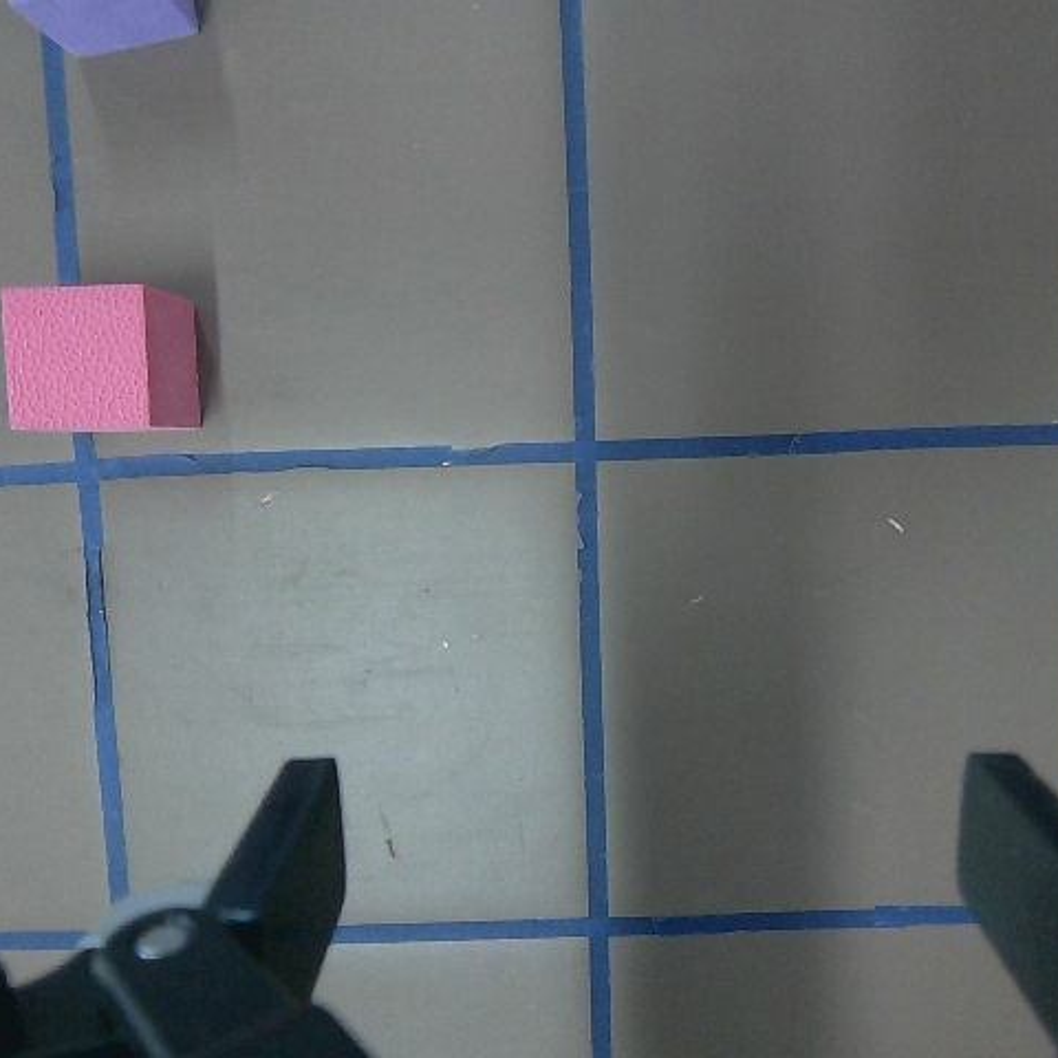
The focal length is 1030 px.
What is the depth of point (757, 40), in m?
0.47
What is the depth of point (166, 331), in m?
0.45
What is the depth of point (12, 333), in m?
0.43
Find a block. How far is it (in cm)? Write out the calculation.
Pixel: (100, 358)
Edges: (98, 285), (102, 430)
Apparent span = sqrt((102 - 98)^2 + (430 - 285)^2) = 145 px
True span: about 6.0 cm
Distance = focal length * true span / apparent span = 1030 * 6.0 / 145 = 42.6 cm
